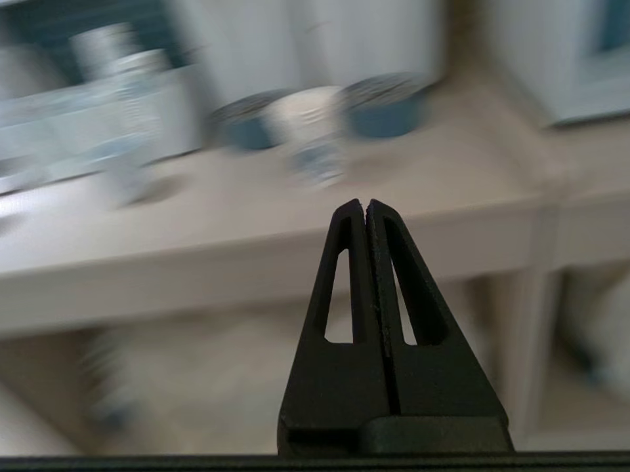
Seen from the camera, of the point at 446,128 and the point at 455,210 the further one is the point at 446,128.
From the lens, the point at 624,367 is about 68.6 centimeters away.
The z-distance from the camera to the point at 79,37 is 73.5 centimeters.
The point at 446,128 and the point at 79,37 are 62.6 centimeters apart.
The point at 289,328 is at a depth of 74.2 centimeters.
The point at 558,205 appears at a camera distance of 41.9 centimeters.
